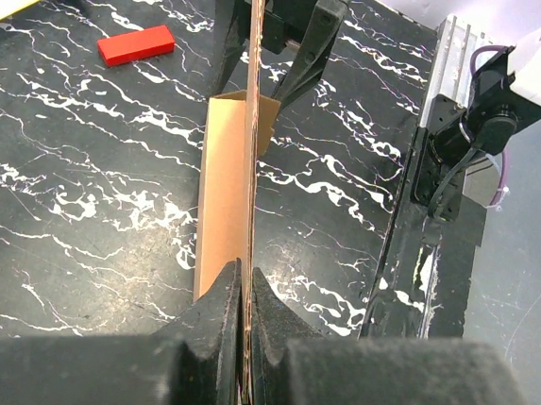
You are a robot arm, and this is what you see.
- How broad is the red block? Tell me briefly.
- Just about 3.3 centimetres.
